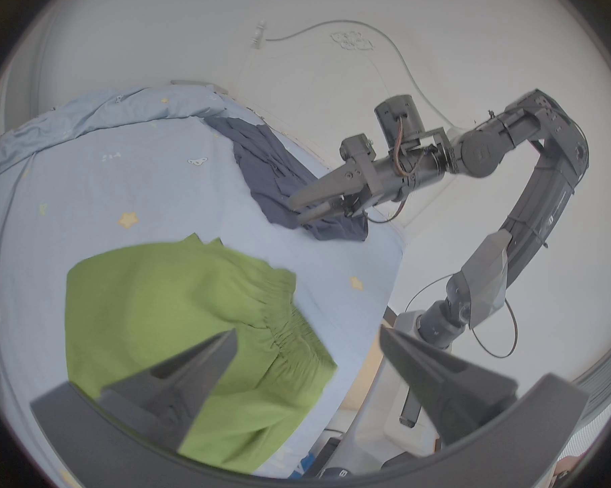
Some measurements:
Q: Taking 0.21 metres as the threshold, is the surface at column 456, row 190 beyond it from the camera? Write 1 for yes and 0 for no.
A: 1
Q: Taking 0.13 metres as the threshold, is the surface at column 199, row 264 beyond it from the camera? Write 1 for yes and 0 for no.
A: 1
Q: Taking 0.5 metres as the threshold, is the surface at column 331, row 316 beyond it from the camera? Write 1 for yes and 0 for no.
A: 0
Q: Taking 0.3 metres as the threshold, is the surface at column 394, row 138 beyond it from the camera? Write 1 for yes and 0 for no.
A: 0
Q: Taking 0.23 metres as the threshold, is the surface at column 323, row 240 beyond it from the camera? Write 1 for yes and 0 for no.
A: 1
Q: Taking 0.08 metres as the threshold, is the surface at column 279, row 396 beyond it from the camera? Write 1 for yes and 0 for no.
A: 1
